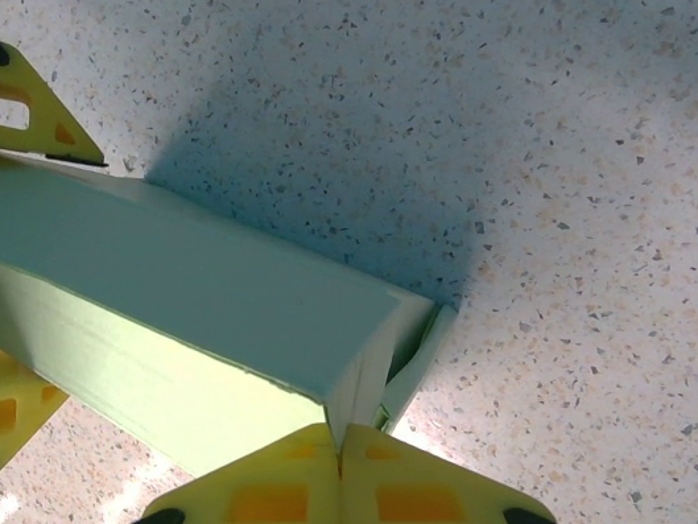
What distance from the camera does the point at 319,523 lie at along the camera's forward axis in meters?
0.06

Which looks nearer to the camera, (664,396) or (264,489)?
(264,489)

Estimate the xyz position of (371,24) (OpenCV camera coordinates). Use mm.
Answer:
(8, -89, 194)

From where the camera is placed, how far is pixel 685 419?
17.8 centimetres

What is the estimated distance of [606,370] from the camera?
0.18 metres

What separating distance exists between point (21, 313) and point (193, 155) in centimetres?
11.8

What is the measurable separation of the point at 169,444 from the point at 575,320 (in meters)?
0.14

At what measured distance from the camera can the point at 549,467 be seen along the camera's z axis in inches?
7.77

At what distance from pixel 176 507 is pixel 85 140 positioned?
0.388 feet

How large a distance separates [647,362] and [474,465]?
76 millimetres

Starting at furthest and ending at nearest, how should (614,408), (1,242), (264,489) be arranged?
(614,408)
(1,242)
(264,489)

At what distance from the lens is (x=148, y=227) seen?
11.4 centimetres

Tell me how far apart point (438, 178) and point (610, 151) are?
0.06m

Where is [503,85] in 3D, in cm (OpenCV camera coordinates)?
(5.4, -6.2, 18.1)

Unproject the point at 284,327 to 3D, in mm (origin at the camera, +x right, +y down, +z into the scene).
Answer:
(-11, 11, 88)

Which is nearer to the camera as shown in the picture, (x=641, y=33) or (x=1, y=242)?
(x=1, y=242)

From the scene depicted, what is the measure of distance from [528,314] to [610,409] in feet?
0.14

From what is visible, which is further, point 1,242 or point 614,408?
point 614,408

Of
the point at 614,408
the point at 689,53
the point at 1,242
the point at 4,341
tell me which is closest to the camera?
the point at 1,242

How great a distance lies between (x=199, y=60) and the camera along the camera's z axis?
0.22 metres

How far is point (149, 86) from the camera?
0.23 meters

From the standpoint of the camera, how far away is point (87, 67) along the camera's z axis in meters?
0.25

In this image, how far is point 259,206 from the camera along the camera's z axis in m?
0.23
